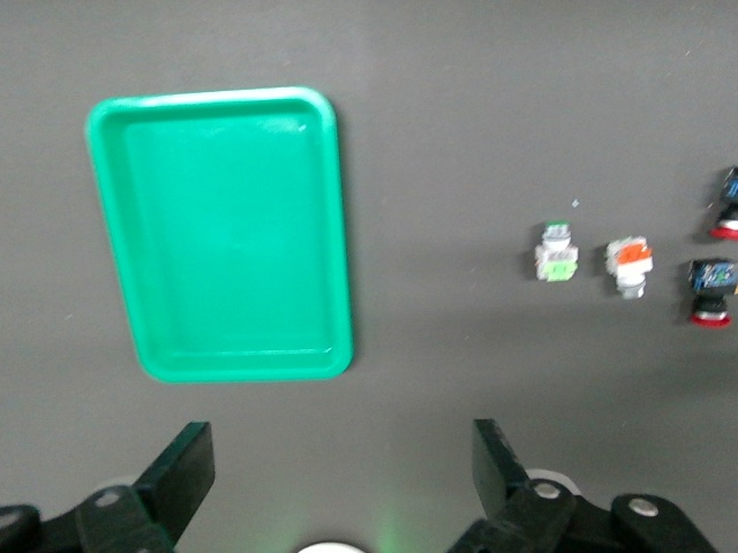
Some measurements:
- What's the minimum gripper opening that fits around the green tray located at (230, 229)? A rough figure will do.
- 27 cm.
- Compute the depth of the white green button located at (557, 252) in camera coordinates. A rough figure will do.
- 49 cm.
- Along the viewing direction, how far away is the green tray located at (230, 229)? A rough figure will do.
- 53 cm.
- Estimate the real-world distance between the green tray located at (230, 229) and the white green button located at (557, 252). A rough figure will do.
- 37 cm.
